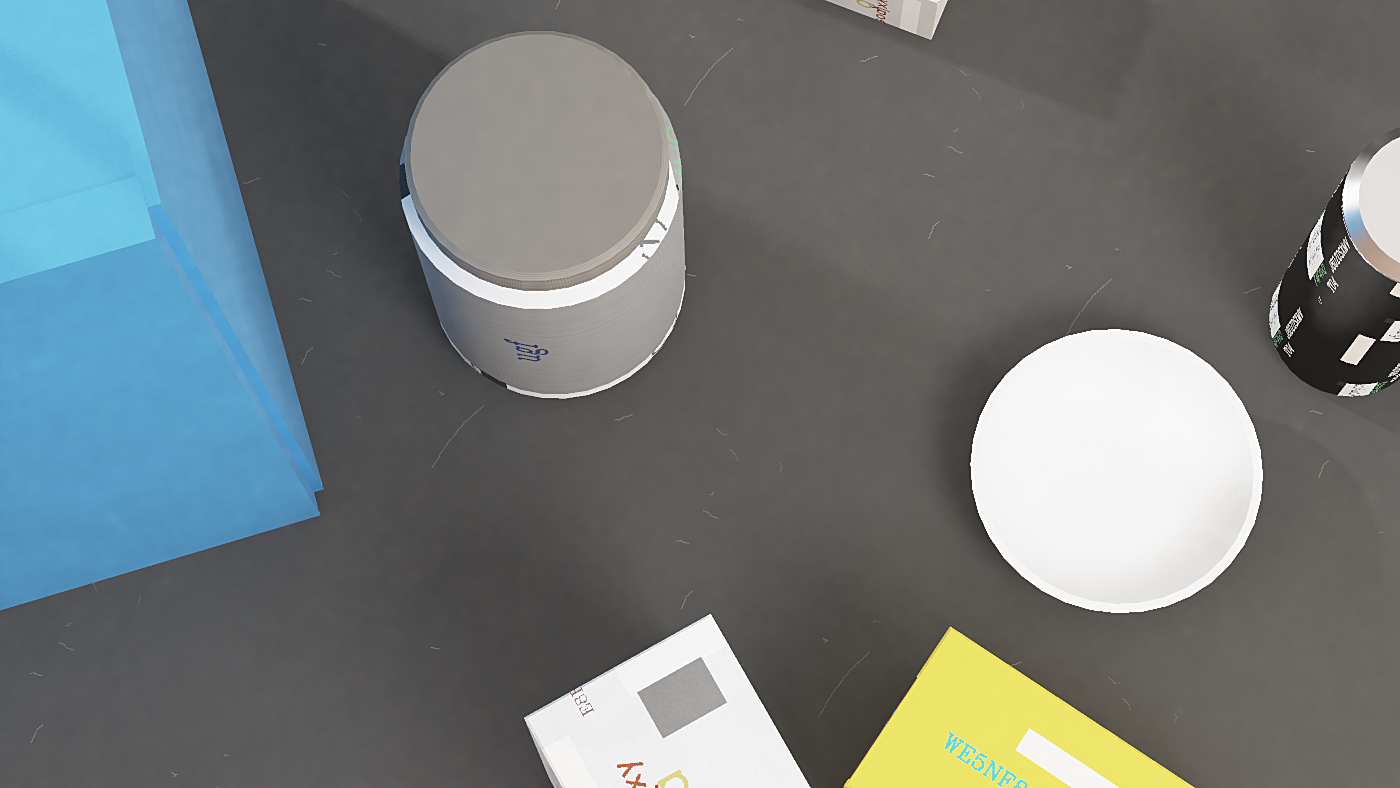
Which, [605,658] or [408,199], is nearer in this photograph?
[408,199]

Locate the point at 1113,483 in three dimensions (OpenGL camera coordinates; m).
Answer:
(0.140, -0.030, -1.013)

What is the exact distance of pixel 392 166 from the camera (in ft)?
3.44

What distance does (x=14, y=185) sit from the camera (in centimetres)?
72.5

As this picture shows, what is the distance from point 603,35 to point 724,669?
288mm

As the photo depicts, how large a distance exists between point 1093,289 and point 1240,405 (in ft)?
0.23

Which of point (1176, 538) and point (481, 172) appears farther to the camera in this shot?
point (1176, 538)

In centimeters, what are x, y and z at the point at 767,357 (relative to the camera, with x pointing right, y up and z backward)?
(2.3, 1.3, -102.9)

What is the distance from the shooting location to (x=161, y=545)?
99.1 centimetres

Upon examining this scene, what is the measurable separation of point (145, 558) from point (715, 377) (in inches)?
7.98

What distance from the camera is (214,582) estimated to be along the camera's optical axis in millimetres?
1010

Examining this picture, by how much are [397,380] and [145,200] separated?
309 mm

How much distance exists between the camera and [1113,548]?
1007 mm

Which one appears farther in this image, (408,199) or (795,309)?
(795,309)

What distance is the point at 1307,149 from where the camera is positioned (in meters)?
1.05

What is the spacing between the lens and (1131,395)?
40.10 inches

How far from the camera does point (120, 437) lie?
0.86 metres
